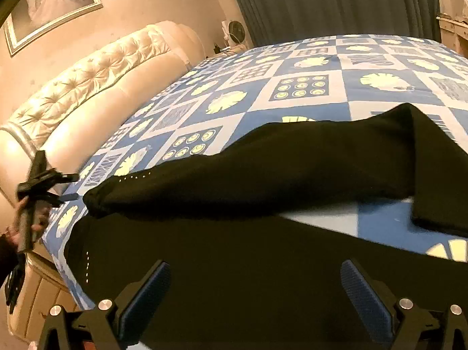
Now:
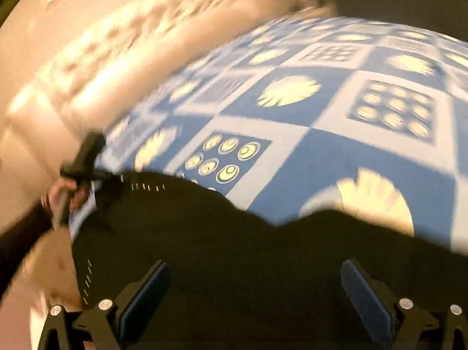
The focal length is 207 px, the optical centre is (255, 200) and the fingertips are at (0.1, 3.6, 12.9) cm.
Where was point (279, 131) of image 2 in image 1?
[226, 120]
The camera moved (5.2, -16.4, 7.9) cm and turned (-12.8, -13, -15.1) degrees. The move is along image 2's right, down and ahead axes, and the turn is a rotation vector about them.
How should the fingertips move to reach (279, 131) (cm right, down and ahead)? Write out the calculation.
Same point in image 1: (226, 120)
Lens distortion: too large to triangulate
Depth ≈ 30.2 cm
Right of the camera ≈ 3.6 cm
Down from the camera ≈ -10.6 cm
Offset = (right, down, depth) - fingertips = (3.6, -10.6, 30.2) - (0.1, 3.6, 12.9) = (3.5, -14.2, 17.3) cm
Is that point where the fingertips would close? no
